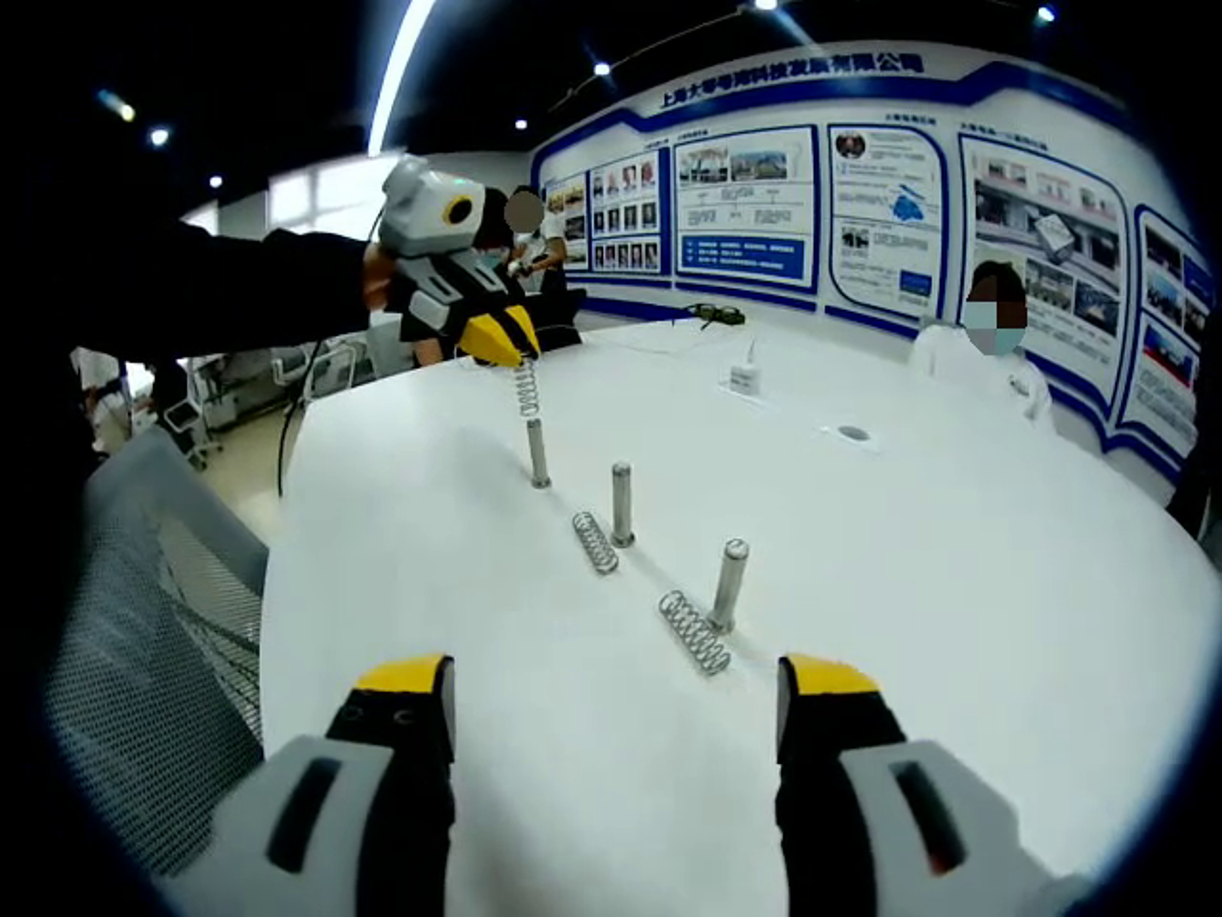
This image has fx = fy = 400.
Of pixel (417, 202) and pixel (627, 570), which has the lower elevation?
Pixel (627, 570).
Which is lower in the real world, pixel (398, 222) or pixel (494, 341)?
Pixel (494, 341).
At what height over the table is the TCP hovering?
6.3 cm.
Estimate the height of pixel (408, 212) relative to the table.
23.4 cm.
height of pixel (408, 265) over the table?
19.2 cm.
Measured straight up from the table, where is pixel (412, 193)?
25.0 cm.
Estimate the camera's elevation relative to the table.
17.9 cm.
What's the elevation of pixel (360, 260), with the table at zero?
20.8 cm.
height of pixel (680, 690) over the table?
0.0 cm.
